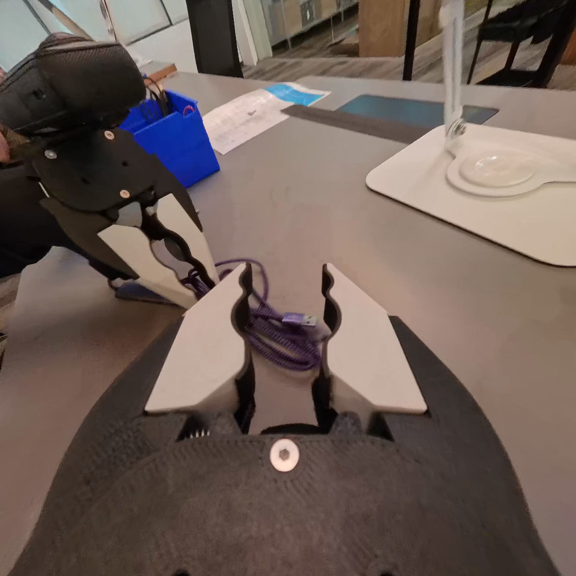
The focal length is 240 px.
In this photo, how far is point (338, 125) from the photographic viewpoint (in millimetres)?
428

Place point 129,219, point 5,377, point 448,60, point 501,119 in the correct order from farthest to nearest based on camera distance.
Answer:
point 501,119 → point 5,377 → point 448,60 → point 129,219

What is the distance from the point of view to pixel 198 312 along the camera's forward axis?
9.3 centimetres

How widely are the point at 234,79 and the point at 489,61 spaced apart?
237.9 centimetres

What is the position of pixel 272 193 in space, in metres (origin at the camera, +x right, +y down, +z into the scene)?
(-0.023, -0.139, 0.355)

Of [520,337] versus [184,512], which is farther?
[520,337]

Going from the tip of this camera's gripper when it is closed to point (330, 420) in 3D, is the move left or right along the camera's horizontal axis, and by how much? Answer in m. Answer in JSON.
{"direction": "right", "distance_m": 0.028}

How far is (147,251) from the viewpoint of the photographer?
0.193 m

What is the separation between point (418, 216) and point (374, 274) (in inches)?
3.51

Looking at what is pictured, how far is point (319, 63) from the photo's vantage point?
3150 millimetres

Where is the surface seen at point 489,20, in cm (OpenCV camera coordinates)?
(108.6, -144.4, 130.5)

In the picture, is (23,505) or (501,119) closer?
(23,505)

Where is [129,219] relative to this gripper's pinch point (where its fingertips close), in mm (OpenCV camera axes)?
(-129, -41, 44)

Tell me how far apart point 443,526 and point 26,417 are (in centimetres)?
34.3

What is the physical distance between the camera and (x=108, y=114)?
120mm

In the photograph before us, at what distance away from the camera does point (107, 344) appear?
10.20 inches

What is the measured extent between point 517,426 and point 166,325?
28.7 cm

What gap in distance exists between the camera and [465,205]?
24.1 centimetres

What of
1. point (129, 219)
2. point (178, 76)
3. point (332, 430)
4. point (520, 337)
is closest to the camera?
point (332, 430)

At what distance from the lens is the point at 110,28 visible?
1551 mm

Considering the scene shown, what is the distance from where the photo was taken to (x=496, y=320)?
6.89 inches

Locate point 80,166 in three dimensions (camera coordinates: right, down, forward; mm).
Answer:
(-142, -83, 166)

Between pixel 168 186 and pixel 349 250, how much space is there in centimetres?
17.9

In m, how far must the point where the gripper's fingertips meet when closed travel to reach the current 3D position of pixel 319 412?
0.106

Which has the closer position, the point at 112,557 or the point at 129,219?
the point at 112,557

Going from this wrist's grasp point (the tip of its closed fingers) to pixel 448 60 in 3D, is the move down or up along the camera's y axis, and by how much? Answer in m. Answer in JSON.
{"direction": "up", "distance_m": 0.197}

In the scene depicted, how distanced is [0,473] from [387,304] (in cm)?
35.4
